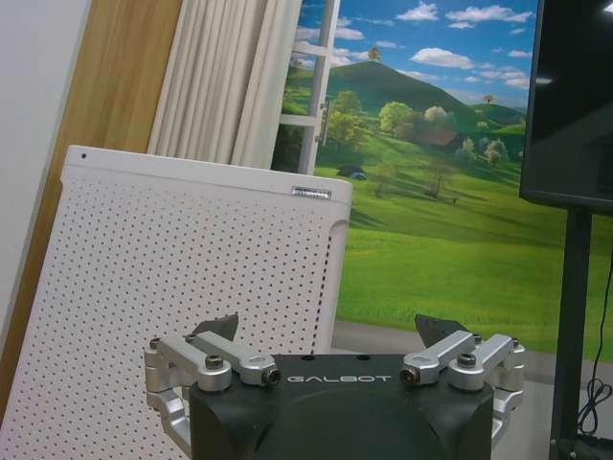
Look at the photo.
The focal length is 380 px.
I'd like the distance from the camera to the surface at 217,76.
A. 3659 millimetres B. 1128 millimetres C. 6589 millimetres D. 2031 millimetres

B. 1128 millimetres

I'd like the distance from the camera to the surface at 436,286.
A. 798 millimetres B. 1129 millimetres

B. 1129 millimetres

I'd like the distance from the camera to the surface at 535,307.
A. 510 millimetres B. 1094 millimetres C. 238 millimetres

B. 1094 millimetres

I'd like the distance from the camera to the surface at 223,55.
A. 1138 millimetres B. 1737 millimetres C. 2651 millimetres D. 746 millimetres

A. 1138 millimetres

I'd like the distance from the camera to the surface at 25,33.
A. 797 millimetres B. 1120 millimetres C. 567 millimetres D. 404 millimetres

A. 797 millimetres

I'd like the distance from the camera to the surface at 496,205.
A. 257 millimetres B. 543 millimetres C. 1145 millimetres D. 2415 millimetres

C. 1145 millimetres

